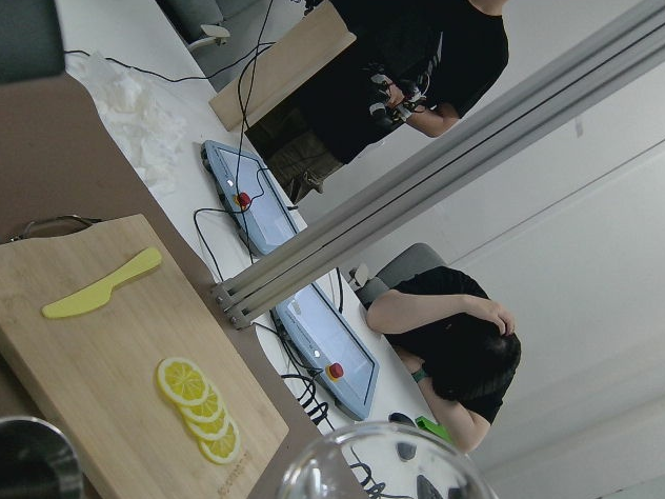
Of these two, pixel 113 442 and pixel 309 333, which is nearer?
pixel 113 442

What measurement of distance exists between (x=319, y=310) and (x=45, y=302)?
68.2cm

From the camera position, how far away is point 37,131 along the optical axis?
56.1cm

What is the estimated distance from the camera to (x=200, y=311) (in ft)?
1.94

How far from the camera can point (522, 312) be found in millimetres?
2472

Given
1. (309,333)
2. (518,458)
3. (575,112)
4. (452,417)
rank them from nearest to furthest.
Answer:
(575,112) < (309,333) < (452,417) < (518,458)

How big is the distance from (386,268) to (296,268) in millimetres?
1385

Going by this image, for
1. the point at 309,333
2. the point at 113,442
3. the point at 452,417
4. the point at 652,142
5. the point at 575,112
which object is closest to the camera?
the point at 113,442

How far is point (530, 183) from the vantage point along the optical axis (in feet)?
7.58

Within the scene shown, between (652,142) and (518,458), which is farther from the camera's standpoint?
(518,458)

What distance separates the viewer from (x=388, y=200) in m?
0.56

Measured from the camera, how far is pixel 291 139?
1.58 metres

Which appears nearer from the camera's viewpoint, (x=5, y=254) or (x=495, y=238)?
(x=5, y=254)

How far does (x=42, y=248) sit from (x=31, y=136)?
17.1 cm

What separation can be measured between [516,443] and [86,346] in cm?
241.9

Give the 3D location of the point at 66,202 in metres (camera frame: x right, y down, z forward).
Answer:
(-0.294, -0.052, 0.539)

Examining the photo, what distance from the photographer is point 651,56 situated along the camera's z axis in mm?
468

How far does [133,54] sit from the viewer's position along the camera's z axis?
1061 mm

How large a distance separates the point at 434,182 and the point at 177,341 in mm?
334

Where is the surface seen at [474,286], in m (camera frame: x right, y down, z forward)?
(0.421, 0.111, 1.447)

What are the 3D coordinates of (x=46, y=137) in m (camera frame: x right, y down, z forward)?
(-0.333, -0.131, 0.568)

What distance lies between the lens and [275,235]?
1.09m

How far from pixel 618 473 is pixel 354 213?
2.06 m
